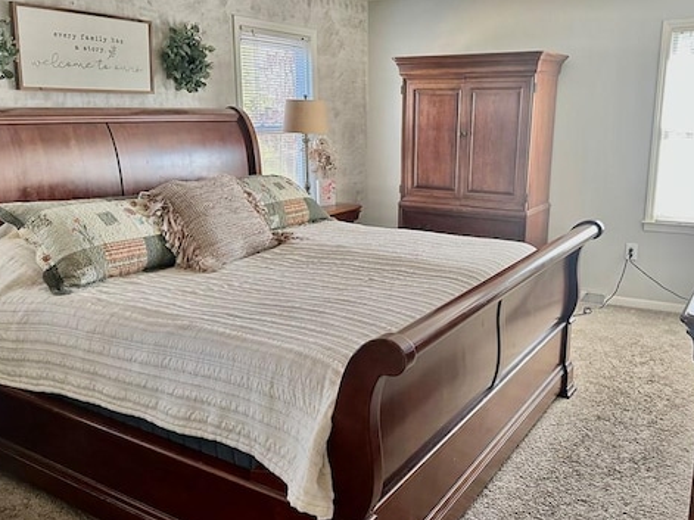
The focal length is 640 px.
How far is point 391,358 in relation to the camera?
5.09 ft

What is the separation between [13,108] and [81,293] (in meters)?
1.21

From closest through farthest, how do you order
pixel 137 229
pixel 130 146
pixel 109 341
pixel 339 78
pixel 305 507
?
pixel 305 507
pixel 109 341
pixel 137 229
pixel 130 146
pixel 339 78

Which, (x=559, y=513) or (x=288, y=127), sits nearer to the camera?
(x=559, y=513)

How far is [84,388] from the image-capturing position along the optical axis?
86.8 inches

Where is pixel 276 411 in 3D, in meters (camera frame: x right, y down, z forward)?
(-0.19, 0.41, 1.76)

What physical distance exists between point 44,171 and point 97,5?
3.40 ft

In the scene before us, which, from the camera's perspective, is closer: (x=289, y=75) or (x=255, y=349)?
(x=255, y=349)

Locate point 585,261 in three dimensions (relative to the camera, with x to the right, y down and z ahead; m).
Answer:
(1.86, 0.01, 4.90)

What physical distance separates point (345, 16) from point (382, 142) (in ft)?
3.55

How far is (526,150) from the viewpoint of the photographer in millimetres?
4428

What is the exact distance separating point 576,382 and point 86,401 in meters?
2.47

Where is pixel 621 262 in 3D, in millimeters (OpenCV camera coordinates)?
(2070, 23, 4731)

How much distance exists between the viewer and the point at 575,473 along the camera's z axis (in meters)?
2.57

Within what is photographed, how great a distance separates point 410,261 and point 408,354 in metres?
1.28

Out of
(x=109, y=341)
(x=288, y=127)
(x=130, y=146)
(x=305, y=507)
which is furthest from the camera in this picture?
(x=288, y=127)

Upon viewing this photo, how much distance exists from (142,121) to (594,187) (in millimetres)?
3225

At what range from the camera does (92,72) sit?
3.46m

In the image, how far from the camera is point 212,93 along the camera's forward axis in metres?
4.23

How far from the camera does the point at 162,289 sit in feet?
8.14

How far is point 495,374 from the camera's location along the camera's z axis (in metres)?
2.50

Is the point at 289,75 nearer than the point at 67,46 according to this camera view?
No

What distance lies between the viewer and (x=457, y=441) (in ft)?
7.28
